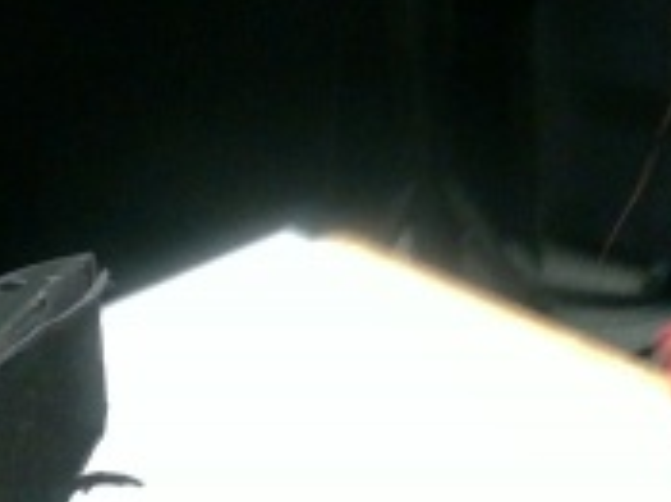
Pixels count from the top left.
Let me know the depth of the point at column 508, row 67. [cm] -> Depth: 157.5 cm.
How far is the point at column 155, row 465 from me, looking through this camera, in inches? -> Its depth is about 21.2 in.
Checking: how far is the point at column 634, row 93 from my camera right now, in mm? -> The camera is 1557 mm from the point at column 634, row 93.
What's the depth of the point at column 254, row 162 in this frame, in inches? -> It's roughly 62.4 in from the lens.
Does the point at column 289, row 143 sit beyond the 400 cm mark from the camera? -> No
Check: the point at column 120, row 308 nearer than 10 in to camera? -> No
